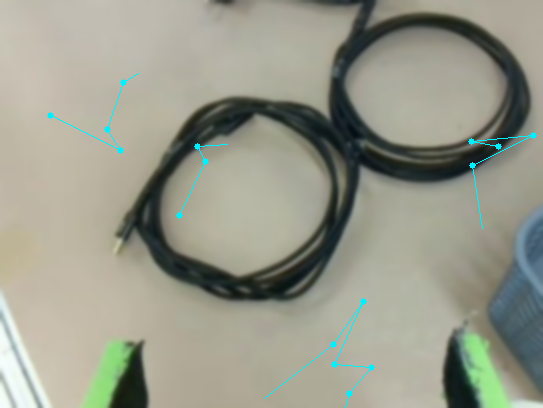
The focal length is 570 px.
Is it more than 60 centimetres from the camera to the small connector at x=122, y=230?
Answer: no
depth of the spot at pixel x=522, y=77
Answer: 43.9 centimetres
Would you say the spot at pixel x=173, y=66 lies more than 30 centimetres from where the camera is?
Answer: yes
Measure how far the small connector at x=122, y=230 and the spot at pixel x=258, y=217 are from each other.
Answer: 10.6 centimetres
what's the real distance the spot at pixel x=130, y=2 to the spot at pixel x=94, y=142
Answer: 16.8 centimetres
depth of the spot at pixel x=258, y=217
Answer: 43.4 centimetres
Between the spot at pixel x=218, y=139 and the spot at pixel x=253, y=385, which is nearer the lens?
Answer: the spot at pixel x=253, y=385
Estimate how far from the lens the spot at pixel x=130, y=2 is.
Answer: 55.0 centimetres
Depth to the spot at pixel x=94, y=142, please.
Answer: 48.5 centimetres
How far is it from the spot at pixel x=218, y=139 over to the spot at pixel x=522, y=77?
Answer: 26.3 centimetres
